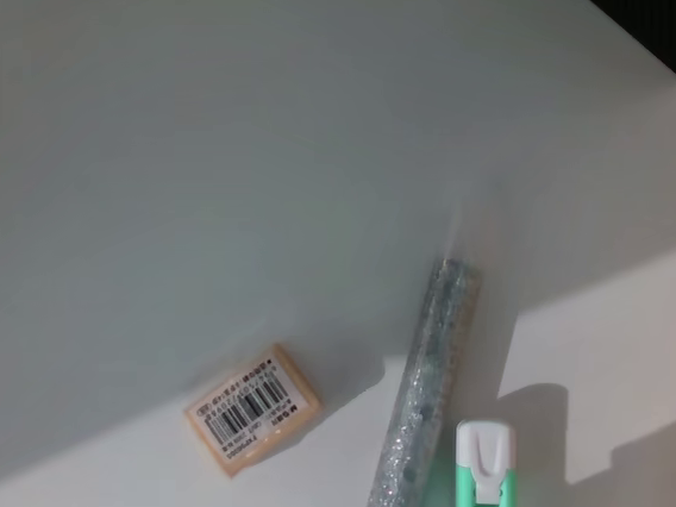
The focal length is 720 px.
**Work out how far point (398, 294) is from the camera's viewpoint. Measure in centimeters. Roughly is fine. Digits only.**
21

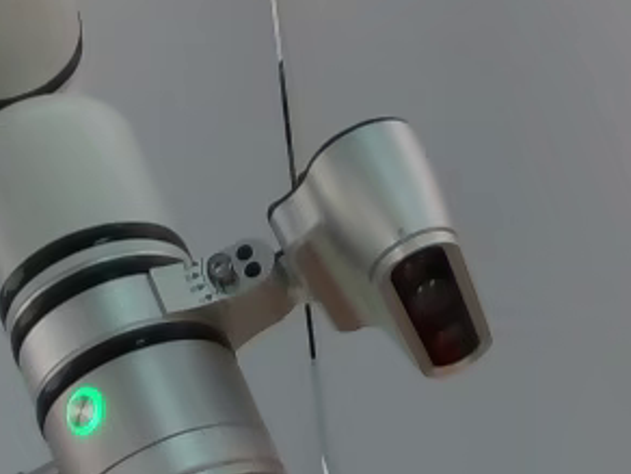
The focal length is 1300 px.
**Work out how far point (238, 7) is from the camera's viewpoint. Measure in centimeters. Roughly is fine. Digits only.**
105

